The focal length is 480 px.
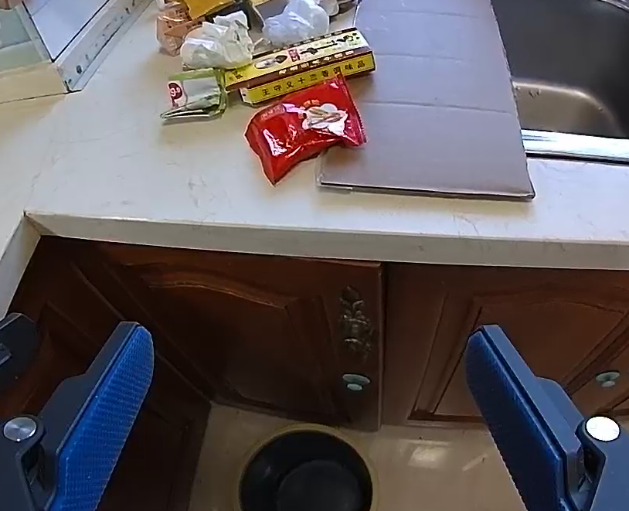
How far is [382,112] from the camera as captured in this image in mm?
488

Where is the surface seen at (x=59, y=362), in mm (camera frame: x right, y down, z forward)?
(-376, 170, 637)

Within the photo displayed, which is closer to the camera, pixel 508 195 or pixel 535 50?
pixel 508 195

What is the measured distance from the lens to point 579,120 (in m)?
0.812

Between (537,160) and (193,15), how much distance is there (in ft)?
1.622

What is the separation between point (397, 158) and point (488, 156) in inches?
3.62

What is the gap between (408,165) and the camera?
1.467 feet

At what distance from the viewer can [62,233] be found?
52.1 cm

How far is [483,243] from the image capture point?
42.2cm

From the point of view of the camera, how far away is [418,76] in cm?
51.9

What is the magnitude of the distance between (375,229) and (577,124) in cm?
63.5

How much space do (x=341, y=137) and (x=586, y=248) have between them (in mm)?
267

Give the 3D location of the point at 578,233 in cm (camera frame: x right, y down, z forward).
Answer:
(25.0, -1.5, 40.9)

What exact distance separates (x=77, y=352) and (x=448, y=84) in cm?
64.6

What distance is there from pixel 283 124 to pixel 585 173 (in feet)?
1.073

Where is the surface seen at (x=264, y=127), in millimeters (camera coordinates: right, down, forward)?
(-52, -132, 488)

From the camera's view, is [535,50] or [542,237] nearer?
[542,237]

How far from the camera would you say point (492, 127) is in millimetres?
464

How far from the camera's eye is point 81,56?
0.636m

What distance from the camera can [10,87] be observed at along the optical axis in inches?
24.77
